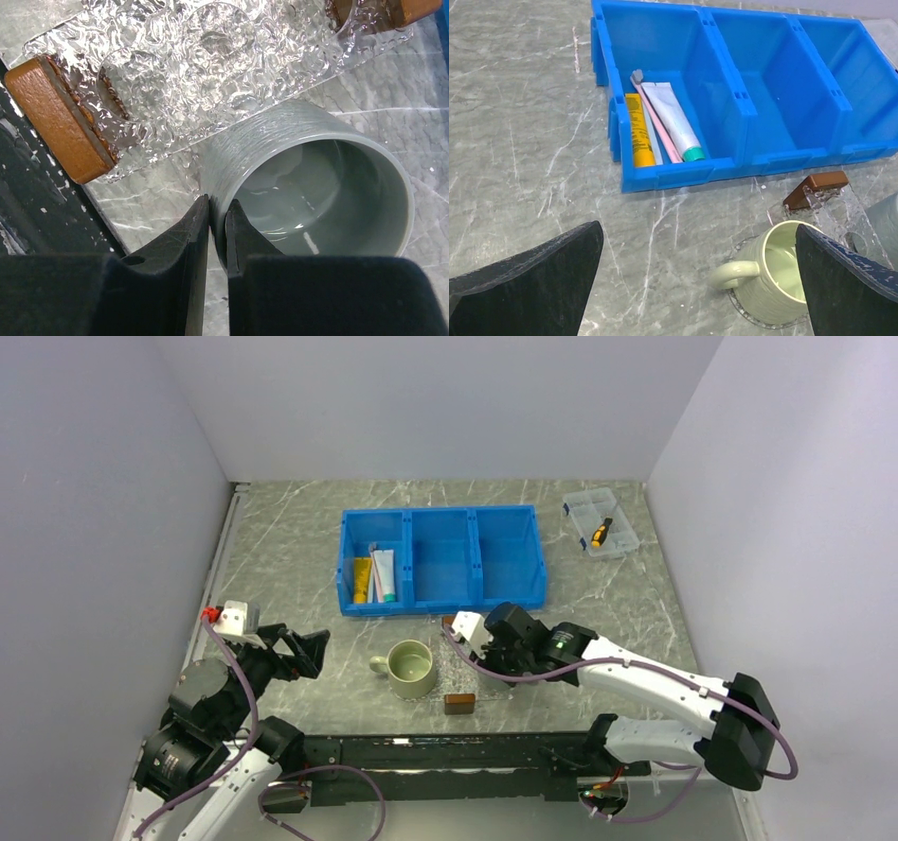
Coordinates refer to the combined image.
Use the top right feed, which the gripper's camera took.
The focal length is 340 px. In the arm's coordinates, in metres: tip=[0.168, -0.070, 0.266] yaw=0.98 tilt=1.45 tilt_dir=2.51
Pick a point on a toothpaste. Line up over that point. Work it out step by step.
Toothpaste: at (673, 118)
Going straight down, the gripper lands at: (633, 330)
Error right in the image ≈ 0.016 m
Error up in the image ≈ 0.276 m
Image right, in the arm's axes = (cos(yaw), sin(yaw)) = (cos(0.98), sin(0.98)) = (0.557, 0.830)
Image up, in the arm's axes = (-sin(yaw), cos(yaw)) = (-0.830, 0.557)
Move = error right × image right + error up × image up = 0.016 × (0.557, 0.830) + 0.276 × (-0.830, 0.557) = (-0.220, 0.167) m
New position = tip + move = (0.168, -0.070) + (-0.220, 0.167) = (-0.052, 0.097) m
Length of the move = √((-0.220)² + 0.167²) = 0.276 m
Lined up before the move (within 0.02 m)? 0.276 ≥ 0.02, so no
